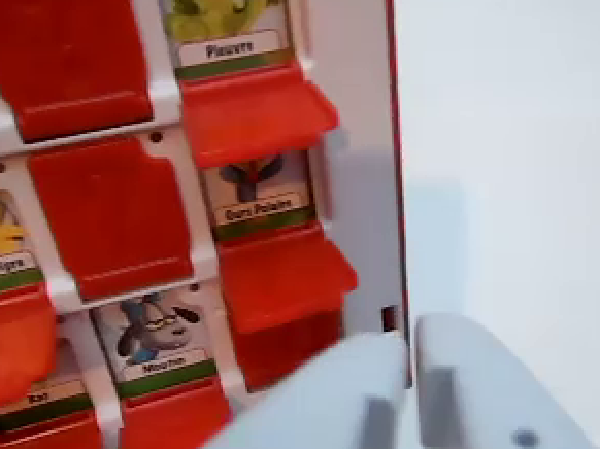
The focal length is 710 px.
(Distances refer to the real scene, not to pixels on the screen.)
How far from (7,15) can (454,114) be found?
14.9 centimetres

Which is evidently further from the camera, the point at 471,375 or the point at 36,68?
the point at 36,68

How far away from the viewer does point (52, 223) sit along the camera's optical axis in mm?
151

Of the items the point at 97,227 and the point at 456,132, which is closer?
the point at 97,227

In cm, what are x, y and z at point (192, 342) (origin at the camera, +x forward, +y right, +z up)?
(18.2, -2.7, -3.0)

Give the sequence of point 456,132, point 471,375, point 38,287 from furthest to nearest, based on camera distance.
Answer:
point 456,132 > point 38,287 > point 471,375

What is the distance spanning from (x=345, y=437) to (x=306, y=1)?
0.302 feet

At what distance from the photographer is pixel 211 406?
17.9 cm

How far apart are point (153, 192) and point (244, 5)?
43 mm

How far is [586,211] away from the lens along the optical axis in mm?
230

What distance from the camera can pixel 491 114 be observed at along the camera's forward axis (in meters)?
0.239

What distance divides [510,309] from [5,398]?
14.4 cm

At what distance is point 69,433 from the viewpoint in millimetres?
177

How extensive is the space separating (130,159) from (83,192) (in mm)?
12

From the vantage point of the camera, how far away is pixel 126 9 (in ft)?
0.443

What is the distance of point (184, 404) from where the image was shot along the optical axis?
0.180 m

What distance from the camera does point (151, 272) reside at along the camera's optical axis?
16.1cm

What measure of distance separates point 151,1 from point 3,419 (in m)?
0.107

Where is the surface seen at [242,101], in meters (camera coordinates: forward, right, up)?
(0.139, -0.011, 0.024)

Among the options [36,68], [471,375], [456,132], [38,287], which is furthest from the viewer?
[456,132]

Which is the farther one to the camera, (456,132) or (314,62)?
(456,132)

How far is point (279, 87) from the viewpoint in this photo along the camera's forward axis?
143mm

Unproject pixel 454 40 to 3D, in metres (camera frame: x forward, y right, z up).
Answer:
(0.247, 0.053, 0.064)
